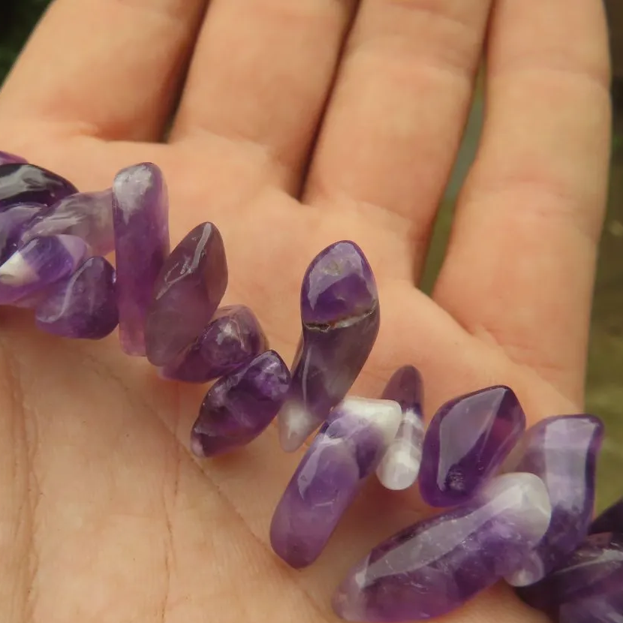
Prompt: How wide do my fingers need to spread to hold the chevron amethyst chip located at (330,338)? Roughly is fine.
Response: 8 mm

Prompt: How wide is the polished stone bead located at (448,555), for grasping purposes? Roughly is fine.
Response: 9 mm

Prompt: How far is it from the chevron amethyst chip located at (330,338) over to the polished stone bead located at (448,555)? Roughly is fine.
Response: 26 mm

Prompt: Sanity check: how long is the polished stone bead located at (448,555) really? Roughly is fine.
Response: 25 mm

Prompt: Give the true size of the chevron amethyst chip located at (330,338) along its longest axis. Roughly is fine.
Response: 24 mm

